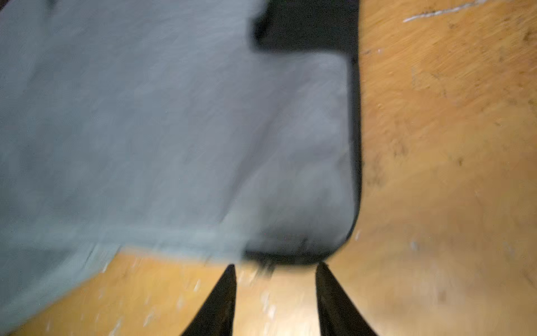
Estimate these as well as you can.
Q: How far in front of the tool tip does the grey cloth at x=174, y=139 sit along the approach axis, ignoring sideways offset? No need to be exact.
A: Around 0.08 m
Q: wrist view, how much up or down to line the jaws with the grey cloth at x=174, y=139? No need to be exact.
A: 0.04 m up
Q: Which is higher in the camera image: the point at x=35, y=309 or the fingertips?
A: The fingertips
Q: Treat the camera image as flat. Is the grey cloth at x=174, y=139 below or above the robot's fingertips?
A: Above
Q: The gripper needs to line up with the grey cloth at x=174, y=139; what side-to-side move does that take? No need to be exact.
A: 0.08 m left
